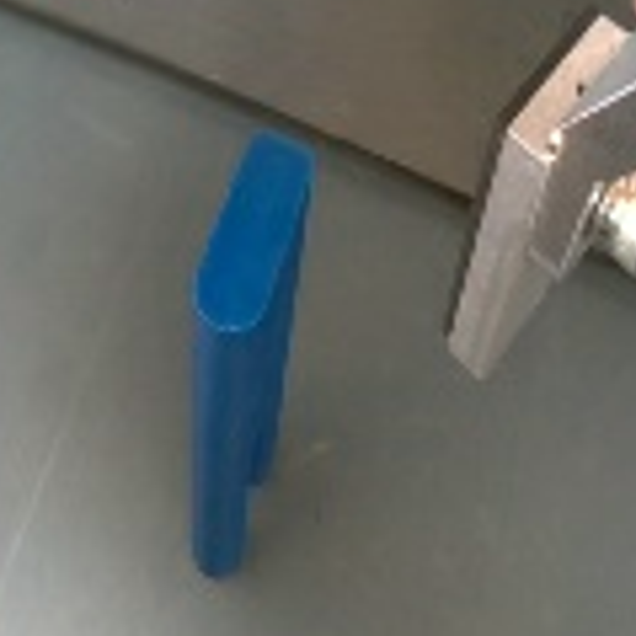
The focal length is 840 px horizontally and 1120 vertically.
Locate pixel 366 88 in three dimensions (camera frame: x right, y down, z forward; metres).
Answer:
(0.017, -0.063, 0.302)

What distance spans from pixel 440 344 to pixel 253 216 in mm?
127

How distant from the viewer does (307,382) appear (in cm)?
27.1

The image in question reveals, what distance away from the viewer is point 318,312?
11.16 inches

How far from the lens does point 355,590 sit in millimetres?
246

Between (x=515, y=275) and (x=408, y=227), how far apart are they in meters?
0.180

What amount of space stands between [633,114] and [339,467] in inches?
6.66

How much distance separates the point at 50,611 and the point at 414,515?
108 millimetres

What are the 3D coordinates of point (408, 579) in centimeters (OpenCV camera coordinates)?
(2.6, 5.7, 24.9)

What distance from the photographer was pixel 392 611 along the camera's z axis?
245mm

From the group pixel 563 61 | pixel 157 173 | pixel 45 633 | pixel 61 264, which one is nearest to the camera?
pixel 563 61

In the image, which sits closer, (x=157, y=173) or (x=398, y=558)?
(x=398, y=558)

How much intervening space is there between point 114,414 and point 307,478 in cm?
6.2

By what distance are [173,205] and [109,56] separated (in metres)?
0.061

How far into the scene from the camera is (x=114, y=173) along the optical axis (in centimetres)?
29.6

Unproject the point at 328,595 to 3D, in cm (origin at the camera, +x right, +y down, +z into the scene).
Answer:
(0.3, 6.0, 24.4)

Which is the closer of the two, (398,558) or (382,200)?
(398,558)

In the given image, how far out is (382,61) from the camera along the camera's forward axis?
0.299 m

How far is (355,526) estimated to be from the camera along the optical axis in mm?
254

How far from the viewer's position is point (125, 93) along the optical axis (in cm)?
31.3

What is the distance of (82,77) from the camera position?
0.313 m

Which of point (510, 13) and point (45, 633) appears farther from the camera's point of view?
point (510, 13)

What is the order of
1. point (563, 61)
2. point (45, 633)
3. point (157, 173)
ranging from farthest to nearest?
point (157, 173) > point (45, 633) > point (563, 61)
